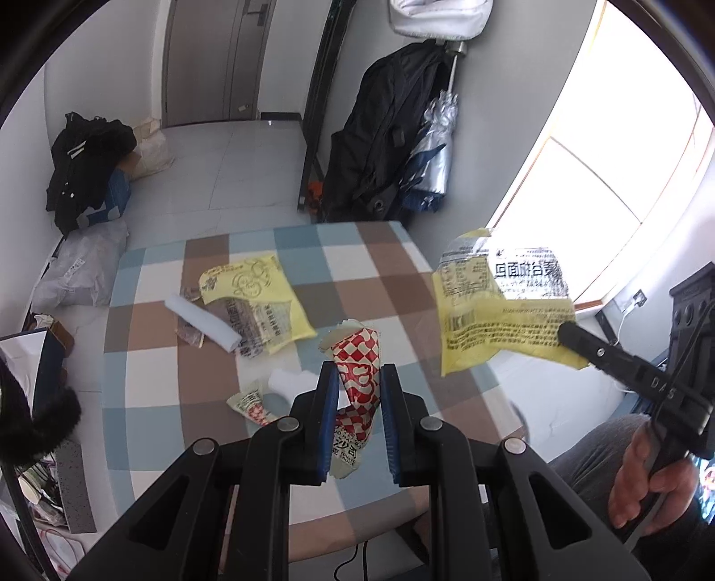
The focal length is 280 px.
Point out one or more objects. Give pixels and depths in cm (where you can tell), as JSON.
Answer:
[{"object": "red-and-white checked wrapper", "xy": [358, 371], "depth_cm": 11.6}, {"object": "black jacket", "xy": [85, 166]}, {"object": "white foam roll", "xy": [203, 322], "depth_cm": 25.5}, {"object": "folded umbrella", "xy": [429, 152], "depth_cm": 38.6}, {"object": "checked table", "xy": [371, 291], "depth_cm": 35.2}]

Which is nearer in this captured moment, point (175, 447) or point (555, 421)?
point (175, 447)

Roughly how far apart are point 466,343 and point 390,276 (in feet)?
0.66

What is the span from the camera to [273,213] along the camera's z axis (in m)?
1.09

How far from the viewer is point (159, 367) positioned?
0.22m

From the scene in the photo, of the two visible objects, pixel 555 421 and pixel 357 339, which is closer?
pixel 357 339

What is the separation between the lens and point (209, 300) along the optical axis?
0.912ft

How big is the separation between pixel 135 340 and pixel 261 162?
144.8cm

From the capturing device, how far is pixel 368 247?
40.1 centimetres

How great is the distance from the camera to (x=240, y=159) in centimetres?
134.3

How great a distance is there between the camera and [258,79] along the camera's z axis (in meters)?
1.57

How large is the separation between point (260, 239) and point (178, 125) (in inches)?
92.73

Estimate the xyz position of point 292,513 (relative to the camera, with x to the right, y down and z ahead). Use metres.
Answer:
(-0.054, 0.179, 0.182)

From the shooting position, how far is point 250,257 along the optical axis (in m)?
0.34

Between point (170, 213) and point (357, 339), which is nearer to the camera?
point (357, 339)

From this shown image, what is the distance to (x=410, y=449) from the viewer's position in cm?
7.1

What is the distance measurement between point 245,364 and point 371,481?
0.17 metres

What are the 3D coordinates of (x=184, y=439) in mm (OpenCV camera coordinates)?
(-156, 122, 192)
